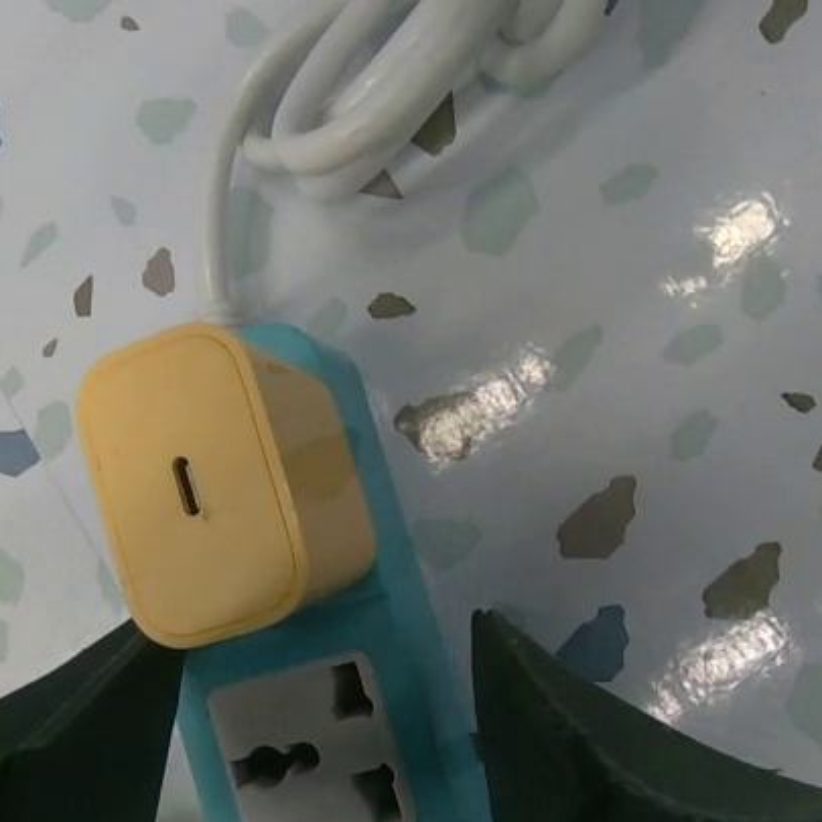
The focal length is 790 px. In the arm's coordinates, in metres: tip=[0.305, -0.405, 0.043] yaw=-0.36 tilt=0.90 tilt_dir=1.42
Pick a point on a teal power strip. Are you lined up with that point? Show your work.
Teal power strip: at (408, 609)
Where the gripper would land, going straight down: (324, 624)
Error right in the picture ≈ 0.015 m
Error up in the picture ≈ 0.002 m
Picture right, in the arm's axes = (cos(yaw), sin(yaw)) = (cos(-0.36), sin(-0.36)) = (0.936, -0.352)
Picture up, in the arm's axes = (-sin(yaw), cos(yaw)) = (0.352, 0.936)
Move = error right × picture right + error up × picture up = 0.015 × (0.936, -0.352) + 0.002 × (0.352, 0.936) = (0.015, -0.003) m
New position = tip + move = (0.305, -0.405) + (0.015, -0.003) = (0.320, -0.408) m
Distance to move = √(0.015² + (-0.003)²) = 0.015 m
Lined up (within 0.02 m)? 0.015 < 0.02, so yes
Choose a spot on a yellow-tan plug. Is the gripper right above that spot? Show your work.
Yellow-tan plug: at (224, 486)
Where the gripper would land, going straight down: (324, 624)
Error right in the picture ≈ -0.002 m
Error up in the picture ≈ 0.024 m
Picture right, in the arm's axes = (cos(yaw), sin(yaw)) = (cos(-0.36), sin(-0.36)) = (0.936, -0.352)
Picture up, in the arm's axes = (-sin(yaw), cos(yaw)) = (0.352, 0.936)
Move = error right × picture right + error up × picture up = -0.002 × (0.936, -0.352) + 0.024 × (0.352, 0.936) = (0.007, 0.023) m
New position = tip + move = (0.305, -0.405) + (0.007, 0.023) = (0.312, -0.382) m
Distance to move = √(0.007² + 0.023²) = 0.024 m
Lined up (within 0.02 m)? 0.024 ≥ 0.02, so no
